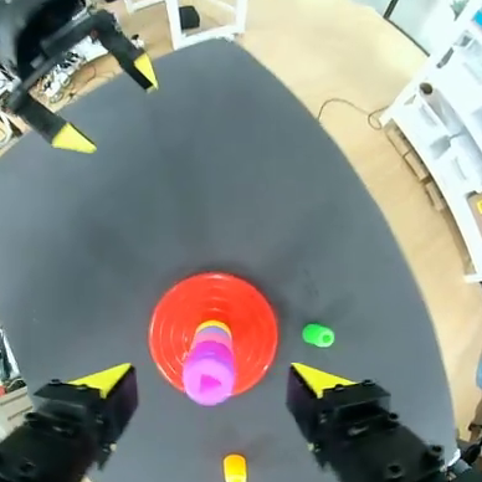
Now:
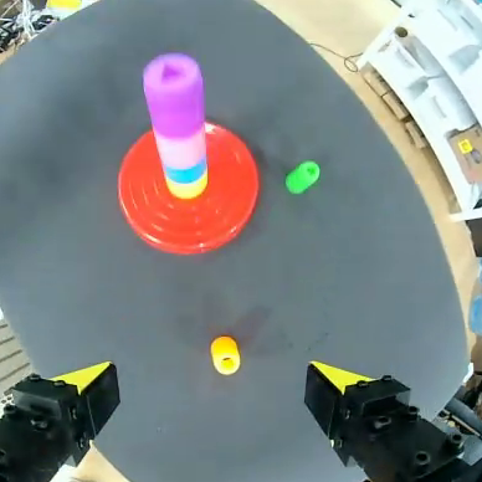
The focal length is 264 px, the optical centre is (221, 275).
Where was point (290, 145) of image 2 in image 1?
[311, 293]
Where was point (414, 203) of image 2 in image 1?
[422, 329]
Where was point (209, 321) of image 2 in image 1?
[222, 444]
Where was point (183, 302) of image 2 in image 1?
[204, 431]
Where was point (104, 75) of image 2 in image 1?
[127, 190]
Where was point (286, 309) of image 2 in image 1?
[290, 436]
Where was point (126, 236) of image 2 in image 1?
[156, 376]
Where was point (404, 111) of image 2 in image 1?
[425, 171]
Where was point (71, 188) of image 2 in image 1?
[101, 322]
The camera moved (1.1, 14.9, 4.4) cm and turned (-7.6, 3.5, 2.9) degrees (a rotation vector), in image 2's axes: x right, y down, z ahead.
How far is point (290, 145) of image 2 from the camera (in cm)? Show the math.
In image 1: (311, 293)
Lens distortion: too large to triangulate
Depth by eye ≈ 32.2 cm
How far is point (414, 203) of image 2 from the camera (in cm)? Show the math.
In image 1: (422, 329)
Lens distortion: too large to triangulate
Depth by eye ≈ 34.0 cm
